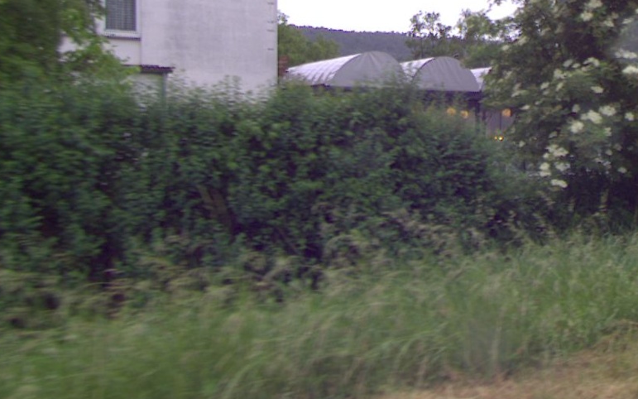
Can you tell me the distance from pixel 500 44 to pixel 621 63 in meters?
1.63

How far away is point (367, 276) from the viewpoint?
793 centimetres

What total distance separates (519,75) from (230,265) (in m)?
5.77

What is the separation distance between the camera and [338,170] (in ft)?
24.4

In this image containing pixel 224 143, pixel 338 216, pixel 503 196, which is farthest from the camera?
pixel 503 196

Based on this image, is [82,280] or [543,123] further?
[543,123]

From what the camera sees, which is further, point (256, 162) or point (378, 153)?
point (378, 153)

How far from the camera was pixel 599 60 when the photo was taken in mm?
8860

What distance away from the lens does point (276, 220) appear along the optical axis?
7.35 m

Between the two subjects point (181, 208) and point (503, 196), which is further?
point (503, 196)

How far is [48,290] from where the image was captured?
20.9 feet

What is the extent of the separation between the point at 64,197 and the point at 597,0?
243 inches

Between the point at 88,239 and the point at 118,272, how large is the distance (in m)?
0.36

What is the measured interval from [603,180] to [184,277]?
5632 mm

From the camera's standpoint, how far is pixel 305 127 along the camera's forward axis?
736cm

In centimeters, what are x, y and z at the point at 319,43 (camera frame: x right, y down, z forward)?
(19, -1448, 7916)

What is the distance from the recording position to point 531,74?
1048 cm

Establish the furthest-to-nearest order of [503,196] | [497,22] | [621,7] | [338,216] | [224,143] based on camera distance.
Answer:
[497,22]
[621,7]
[503,196]
[338,216]
[224,143]

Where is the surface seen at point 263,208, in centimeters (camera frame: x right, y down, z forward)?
(-46, 6, 723)

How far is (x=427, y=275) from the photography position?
7.03 m

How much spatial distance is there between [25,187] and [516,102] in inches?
253

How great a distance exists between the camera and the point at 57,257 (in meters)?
6.21

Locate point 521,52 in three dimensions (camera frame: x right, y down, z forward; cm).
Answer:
(267, -186, 1049)
